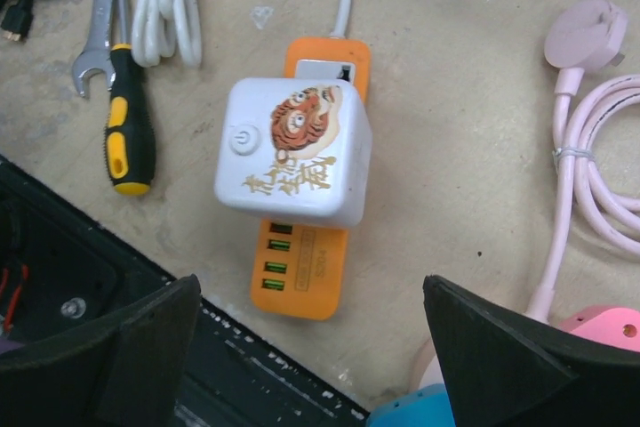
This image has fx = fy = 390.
1. If the photo were mistakenly rotated 180 degrees and then flipped top-to-bottom, which side of centre would the open-ended wrench at <93, 60> be on, left or right?
right
2. Suppose a robot must pull the yellow-and-black screwdriver at <130, 132>, not push it, so it lines up with the image centre. Which side of the yellow-and-black screwdriver at <130, 132> should the gripper hold, left or right?
right
3. Is it false or true that the plug at <17, 20> lies on the side of the orange power strip at <300, 258> opposite the right?
true
4. Horizontally speaking, is the open-ended wrench at <93, 60> between the white cube adapter at <292, 171> and the right edge of the image?
no
5. Suppose the plug at <17, 20> stays put and the orange power strip at <300, 258> gets nudged away from it. Seen from the camera, does the orange power strip at <300, 258> slide right or left?
right
6. Which side edge, left or right, could the yellow-and-black screwdriver at <130, 132> reach with the shorter sideways trip?
left
